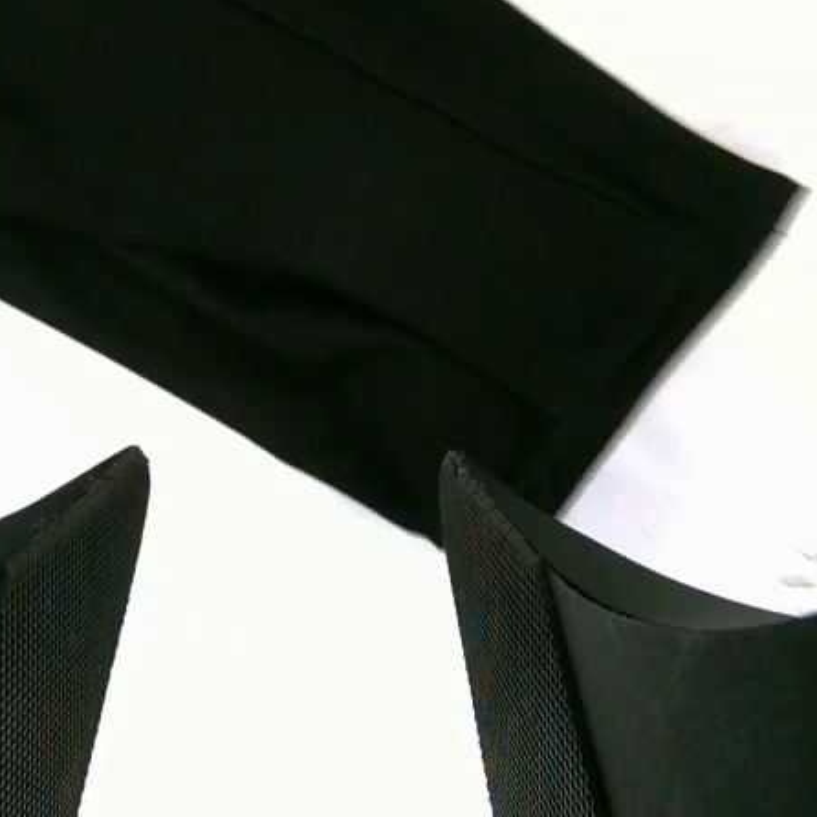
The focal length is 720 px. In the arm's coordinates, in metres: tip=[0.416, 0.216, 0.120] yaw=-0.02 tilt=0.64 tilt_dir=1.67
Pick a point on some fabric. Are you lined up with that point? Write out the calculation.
Fabric: pixel (301, 176)
Spot straight below the gripper: (328, 366)
Offset right in the picture ≈ -0.009 m
Offset up in the picture ≈ 0.060 m
Picture right, in the arm's axes = (cos(yaw), sin(yaw)) = (cos(-0.02), sin(-0.02)) = (1.000, -0.020)
Picture up, in the arm's axes = (-sin(yaw), cos(yaw)) = (0.020, 1.000)
Move = offset right · picture right + offset up · picture up = -0.009 · (1.000, -0.020) + 0.060 · (0.020, 1.000) = (-0.008, 0.060) m
Target = tip + move = (0.416, 0.216) + (-0.008, 0.060) = (0.408, 0.276) m
Length of the move = √((-0.008)² + 0.060²) = 0.061 m
Lined up (within 0.02 m)? 0.061 ≥ 0.02, so no
